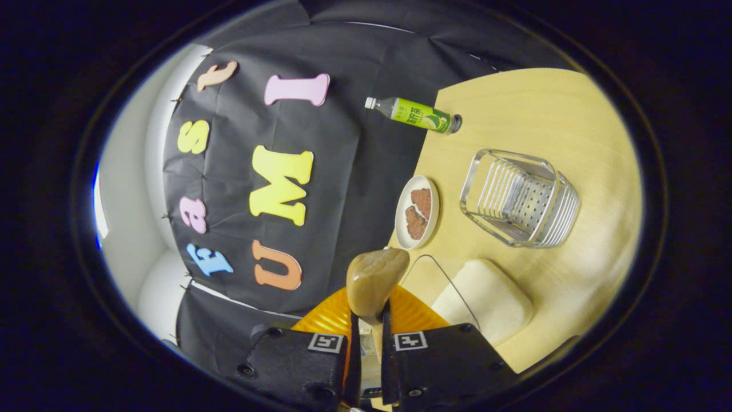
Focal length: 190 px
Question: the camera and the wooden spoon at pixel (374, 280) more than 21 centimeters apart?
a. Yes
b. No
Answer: b.

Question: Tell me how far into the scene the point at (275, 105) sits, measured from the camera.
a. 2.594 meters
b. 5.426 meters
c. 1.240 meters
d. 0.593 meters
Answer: d.

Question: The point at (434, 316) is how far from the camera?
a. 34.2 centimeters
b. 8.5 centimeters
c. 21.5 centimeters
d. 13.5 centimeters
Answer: b.

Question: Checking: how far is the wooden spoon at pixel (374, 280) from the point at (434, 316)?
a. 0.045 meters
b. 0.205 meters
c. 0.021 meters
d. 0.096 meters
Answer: a.

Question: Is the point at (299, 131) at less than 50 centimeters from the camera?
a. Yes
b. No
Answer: b.

